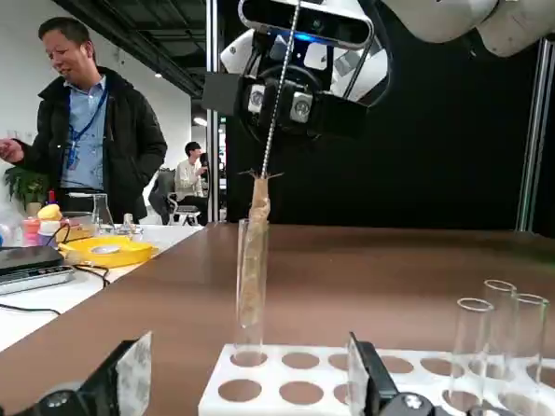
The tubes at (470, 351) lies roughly 109 millimeters from the fingertips.
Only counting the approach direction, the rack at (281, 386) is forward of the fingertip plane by 35 millimeters.
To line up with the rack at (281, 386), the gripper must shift right.
